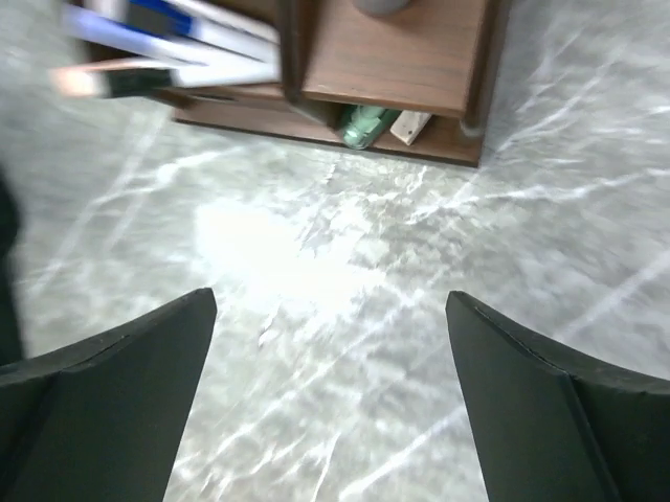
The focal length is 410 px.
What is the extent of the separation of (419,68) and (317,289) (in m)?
0.159

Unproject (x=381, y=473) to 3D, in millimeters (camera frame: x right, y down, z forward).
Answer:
(27, 155, 283)

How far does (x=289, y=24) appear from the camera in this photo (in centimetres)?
15.6

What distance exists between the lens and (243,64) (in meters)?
0.203

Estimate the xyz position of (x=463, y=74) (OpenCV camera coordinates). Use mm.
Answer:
(47, -68, 159)

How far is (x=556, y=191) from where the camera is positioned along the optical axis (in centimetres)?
23.5

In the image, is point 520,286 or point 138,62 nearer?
point 138,62

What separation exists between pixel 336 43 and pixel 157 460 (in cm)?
16.0

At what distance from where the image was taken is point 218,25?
195 millimetres

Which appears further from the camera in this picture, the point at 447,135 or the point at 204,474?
the point at 204,474

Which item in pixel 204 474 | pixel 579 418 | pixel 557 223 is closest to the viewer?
pixel 579 418

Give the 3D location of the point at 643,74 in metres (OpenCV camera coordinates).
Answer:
(0.161, -0.093, 0.218)

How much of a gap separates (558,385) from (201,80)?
193mm

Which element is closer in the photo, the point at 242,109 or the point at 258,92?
the point at 258,92

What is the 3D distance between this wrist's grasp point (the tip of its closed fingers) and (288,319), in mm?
143

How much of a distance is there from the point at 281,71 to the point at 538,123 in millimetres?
152

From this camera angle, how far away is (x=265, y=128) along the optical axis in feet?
0.832

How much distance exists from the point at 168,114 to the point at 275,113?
0.092 meters

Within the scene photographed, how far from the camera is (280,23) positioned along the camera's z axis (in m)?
0.155

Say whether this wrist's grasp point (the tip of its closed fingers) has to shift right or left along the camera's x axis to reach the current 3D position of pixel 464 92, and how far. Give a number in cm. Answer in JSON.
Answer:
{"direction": "right", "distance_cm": 5.2}

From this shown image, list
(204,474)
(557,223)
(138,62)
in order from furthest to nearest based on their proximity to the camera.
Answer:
(204,474) → (557,223) → (138,62)

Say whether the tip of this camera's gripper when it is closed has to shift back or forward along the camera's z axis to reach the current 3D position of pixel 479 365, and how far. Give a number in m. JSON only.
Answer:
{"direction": "back", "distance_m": 0.034}

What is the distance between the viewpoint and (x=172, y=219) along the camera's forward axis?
0.298 m

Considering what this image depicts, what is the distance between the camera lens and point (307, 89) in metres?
0.173

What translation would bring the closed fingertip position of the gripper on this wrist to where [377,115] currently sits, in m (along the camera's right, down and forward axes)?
(0.024, -0.091, 0.075)

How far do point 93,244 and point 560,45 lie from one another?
34.5 cm

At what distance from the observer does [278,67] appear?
0.546 feet
